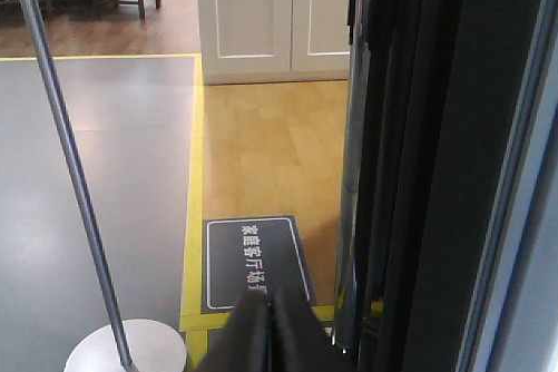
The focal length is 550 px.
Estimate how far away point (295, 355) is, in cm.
8.7
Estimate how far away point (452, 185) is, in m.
0.305
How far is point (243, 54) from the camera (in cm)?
301.8
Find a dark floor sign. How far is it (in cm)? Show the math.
Location: (252, 254)
Edges: (204, 266), (304, 259)
Size in pixels = √((304 - 204)² + (266 - 259)²) = 100 px
True size ≈ 30.2 cm
Distance from the camera = focal length × true size / size in pixels = 550 × 30.2 / 100 = 166.1 cm
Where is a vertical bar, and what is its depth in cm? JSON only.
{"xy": [69, 146], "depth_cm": 98.5}
